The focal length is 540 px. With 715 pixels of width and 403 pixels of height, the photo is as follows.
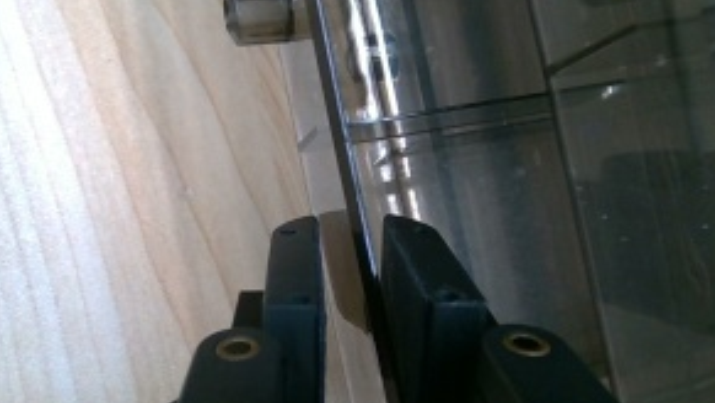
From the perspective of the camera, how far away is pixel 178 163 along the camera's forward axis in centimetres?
13.8

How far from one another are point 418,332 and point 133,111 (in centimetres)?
10.0

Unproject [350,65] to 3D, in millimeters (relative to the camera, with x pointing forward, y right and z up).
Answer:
(148, -2, 37)

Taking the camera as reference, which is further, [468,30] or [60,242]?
[468,30]

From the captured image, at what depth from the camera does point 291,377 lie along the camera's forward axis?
73mm

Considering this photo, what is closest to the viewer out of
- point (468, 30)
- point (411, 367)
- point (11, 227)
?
point (411, 367)

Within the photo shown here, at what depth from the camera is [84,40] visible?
13.5 cm

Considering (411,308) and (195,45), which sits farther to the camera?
(195,45)

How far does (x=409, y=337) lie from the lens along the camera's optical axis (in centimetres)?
7.9

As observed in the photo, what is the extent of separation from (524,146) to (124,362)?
12.7 centimetres

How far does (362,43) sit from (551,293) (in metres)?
0.092

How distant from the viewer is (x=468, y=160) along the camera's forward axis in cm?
16.0

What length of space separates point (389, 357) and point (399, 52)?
3.78 inches

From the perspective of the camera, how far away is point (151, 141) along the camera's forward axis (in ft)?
0.450

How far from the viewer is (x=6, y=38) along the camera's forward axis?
130mm

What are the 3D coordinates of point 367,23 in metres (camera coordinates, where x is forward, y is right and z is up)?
(0.151, 0.002, 0.049)

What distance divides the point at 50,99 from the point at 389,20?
0.094m

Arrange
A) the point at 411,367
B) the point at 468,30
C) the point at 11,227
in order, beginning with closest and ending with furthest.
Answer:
the point at 411,367 → the point at 11,227 → the point at 468,30

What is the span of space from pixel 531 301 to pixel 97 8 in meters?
0.147

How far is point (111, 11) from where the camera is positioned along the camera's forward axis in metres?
0.138

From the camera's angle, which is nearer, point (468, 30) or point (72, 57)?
point (72, 57)

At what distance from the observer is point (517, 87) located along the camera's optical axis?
0.164m

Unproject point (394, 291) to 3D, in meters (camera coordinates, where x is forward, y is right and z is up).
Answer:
(0.087, 0.006, -0.014)
